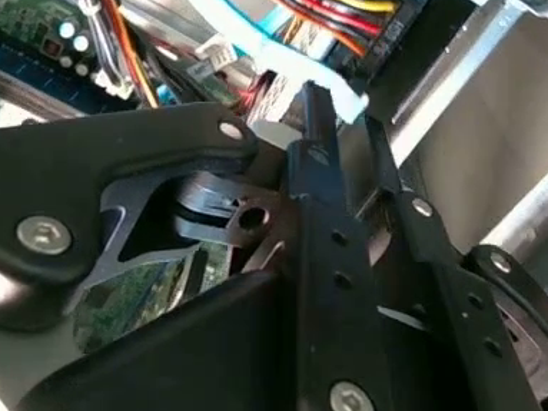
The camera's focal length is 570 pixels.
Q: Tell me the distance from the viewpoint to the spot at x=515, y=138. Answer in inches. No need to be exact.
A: 9 in.
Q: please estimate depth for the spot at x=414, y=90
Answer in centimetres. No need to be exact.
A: 17 cm.
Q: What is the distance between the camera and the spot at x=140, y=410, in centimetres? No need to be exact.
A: 6 cm.
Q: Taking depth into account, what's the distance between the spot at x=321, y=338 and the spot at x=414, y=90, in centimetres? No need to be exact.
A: 12 cm.
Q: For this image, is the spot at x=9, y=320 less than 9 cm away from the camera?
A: Yep.
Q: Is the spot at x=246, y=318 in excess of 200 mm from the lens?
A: Nope.
